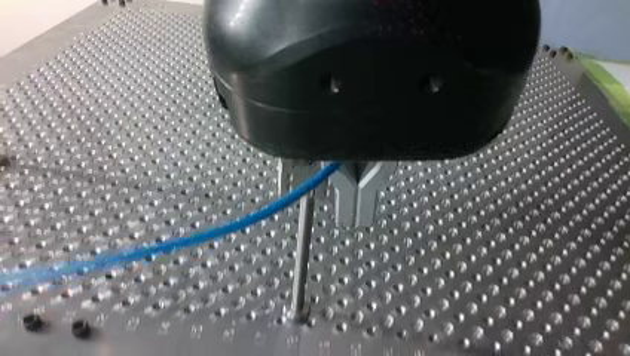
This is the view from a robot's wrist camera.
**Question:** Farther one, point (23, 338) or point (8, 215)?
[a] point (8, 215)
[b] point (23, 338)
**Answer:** a

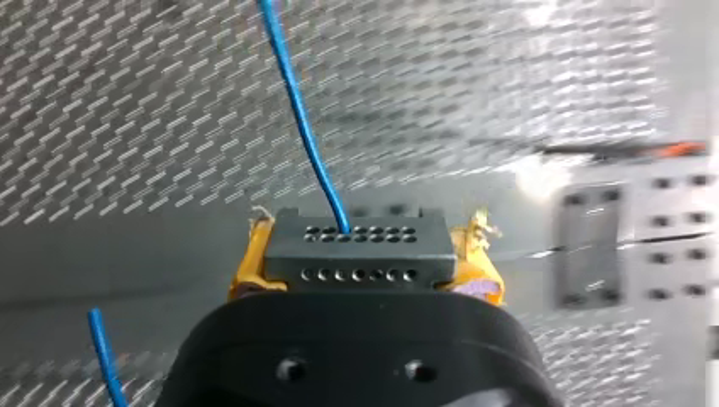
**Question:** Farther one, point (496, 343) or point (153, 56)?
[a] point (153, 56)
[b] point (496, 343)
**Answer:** a

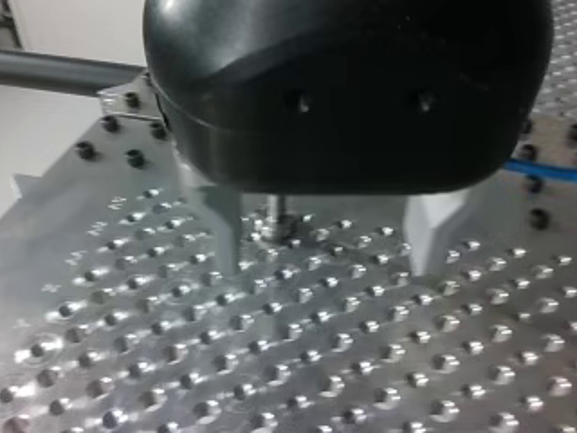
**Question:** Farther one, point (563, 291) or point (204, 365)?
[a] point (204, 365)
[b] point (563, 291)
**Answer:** b

